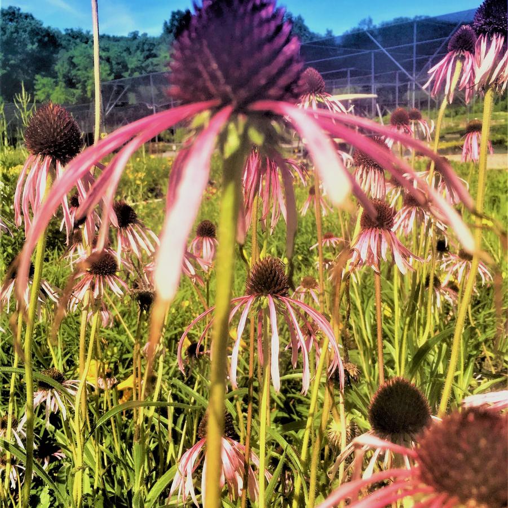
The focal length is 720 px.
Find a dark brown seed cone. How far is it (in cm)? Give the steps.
Location: (398, 409)
Opposite edges: (369, 410), (429, 408)
Span in the image = sqrt((429 - 369)^2 + (410 - 408)^2) = 60 px
Physical span ≈ 2.6 cm
Distance from the camera = focal length * physical span / span in the image = 720 * 2.6 / 60 = 31.2 cm
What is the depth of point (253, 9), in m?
0.230
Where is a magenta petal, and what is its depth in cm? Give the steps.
Location: (185, 207)
Opposite edges: (158, 295), (224, 107)
Span in the image = sqrt((224 - 158)^2 + (295 - 107)^2) = 199 px
Physical span ≈ 5.1 cm
Distance from the camera = focal length * physical span / span in the image = 720 * 5.1 / 199 = 18.5 cm
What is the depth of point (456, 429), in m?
0.227
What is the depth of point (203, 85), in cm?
21.5
